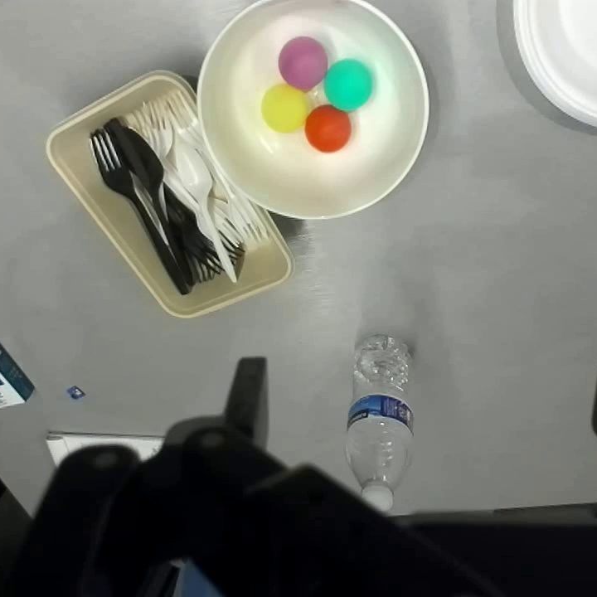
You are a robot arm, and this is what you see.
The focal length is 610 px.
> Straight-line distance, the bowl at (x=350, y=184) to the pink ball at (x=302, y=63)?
~106 mm
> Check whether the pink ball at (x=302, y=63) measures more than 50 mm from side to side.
no
